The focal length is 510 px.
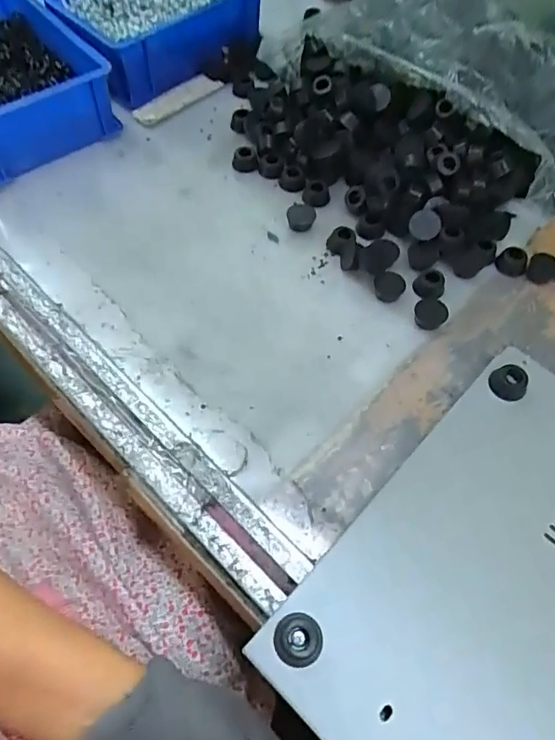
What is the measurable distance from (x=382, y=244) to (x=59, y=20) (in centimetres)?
36.3

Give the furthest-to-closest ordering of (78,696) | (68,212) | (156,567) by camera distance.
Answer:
(68,212) → (156,567) → (78,696)

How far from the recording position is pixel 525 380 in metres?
0.35

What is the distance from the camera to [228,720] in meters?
0.29

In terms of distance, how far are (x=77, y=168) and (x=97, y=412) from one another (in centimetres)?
26.4

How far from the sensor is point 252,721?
12.48 inches

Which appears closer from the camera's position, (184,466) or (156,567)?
(184,466)

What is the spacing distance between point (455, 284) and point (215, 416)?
0.22 m

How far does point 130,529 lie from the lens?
1.387 feet

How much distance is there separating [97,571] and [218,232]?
0.29 meters

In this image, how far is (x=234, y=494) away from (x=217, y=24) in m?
0.49

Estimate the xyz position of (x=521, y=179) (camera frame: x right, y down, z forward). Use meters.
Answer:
(0.205, -0.160, 0.433)

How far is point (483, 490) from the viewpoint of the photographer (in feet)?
1.05

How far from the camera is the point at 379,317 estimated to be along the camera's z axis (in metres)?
0.40

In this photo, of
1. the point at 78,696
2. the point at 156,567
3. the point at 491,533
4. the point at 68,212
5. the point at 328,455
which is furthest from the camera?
the point at 68,212

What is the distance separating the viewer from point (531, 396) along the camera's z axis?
1.158ft

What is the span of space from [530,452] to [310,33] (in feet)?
1.46

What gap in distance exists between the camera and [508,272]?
1.403 feet

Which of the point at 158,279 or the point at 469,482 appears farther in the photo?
the point at 158,279

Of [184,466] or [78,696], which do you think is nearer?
[78,696]

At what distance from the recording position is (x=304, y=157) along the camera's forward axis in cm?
46.8

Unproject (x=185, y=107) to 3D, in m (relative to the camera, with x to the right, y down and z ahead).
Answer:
(-0.094, -0.270, 0.530)

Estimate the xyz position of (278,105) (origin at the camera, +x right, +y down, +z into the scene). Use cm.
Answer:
(0.1, -25.1, 48.8)
